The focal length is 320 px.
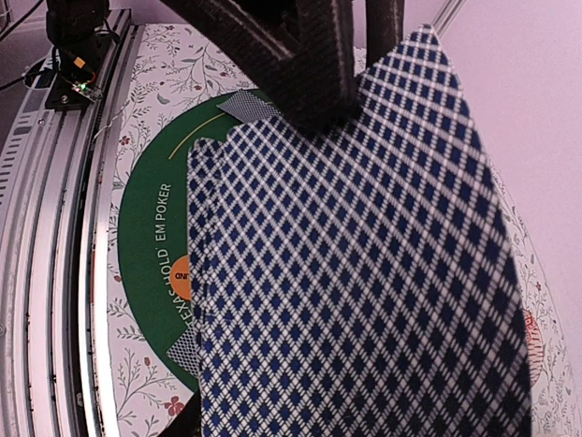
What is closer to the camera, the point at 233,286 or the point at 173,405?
the point at 233,286

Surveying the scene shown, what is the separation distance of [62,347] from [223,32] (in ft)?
1.020

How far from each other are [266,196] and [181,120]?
385 millimetres

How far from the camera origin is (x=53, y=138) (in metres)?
0.328

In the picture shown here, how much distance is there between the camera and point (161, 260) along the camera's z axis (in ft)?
1.002

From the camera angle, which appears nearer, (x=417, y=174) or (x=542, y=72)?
(x=417, y=174)

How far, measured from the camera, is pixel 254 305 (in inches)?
2.31

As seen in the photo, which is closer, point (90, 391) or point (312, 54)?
point (312, 54)

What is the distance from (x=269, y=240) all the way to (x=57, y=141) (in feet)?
1.361

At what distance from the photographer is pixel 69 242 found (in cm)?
28.8

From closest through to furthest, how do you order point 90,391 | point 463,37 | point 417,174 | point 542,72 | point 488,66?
point 417,174
point 90,391
point 542,72
point 488,66
point 463,37

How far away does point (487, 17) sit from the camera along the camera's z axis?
53.1 centimetres

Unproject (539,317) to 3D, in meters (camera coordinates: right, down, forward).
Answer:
(0.437, 0.177, 0.423)

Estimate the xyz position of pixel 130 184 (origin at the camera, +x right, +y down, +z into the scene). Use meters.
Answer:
(-0.185, -0.038, 0.334)

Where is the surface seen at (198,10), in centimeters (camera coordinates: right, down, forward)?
(-2.5, -5.5, 7.0)

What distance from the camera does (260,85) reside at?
0.072 metres

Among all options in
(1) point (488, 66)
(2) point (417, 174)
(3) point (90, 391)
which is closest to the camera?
(2) point (417, 174)

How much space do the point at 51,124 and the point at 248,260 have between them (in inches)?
17.33

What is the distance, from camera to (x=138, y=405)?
0.767ft

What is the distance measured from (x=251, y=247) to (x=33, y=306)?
317mm

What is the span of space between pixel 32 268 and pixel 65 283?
44mm

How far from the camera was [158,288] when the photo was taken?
291 mm

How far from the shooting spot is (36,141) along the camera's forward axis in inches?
12.48
